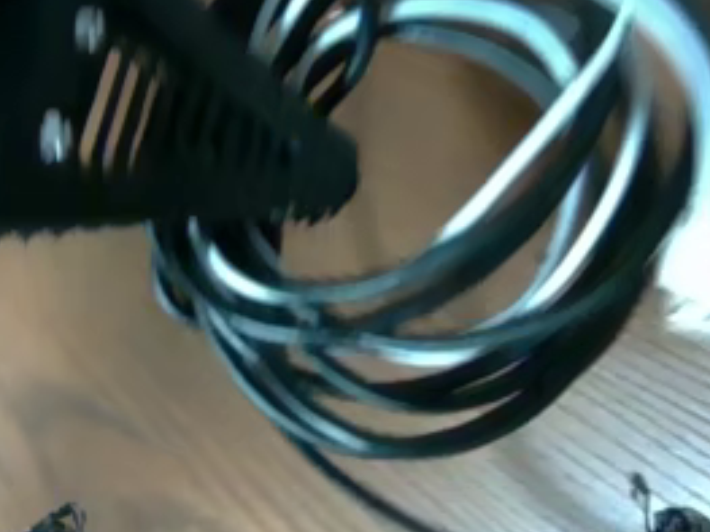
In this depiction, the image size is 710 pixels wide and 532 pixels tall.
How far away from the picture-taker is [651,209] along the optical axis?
0.523 ft

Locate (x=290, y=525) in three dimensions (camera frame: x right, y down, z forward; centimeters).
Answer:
(-2.2, 8.7, 29.1)

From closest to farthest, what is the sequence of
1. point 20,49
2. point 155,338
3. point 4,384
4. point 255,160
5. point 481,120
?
point 20,49 < point 255,160 < point 481,120 < point 155,338 < point 4,384

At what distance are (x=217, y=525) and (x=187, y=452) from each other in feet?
0.100

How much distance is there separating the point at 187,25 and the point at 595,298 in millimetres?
89

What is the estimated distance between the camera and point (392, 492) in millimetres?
263

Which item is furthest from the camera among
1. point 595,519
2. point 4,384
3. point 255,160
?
point 4,384

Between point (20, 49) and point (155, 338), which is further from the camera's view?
point (155, 338)

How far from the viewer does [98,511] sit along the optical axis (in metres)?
0.364

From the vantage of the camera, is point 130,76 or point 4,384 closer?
point 130,76

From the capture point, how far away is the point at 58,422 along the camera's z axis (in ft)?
1.274

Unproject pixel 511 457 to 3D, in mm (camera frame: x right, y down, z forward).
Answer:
(43, 52, 238)

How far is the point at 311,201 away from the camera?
0.589 feet

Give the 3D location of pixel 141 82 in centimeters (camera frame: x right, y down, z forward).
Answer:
(-3.9, -3.3, 15.8)

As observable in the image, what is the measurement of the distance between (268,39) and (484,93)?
80 millimetres

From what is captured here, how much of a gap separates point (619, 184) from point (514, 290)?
2.89 inches

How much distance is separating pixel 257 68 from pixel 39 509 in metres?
0.298

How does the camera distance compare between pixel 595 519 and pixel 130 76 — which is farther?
pixel 595 519

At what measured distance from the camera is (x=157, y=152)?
0.159 m

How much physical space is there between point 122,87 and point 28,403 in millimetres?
291

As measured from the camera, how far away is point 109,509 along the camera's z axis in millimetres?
359

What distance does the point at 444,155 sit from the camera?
0.259 m

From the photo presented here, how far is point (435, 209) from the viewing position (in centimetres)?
26.0
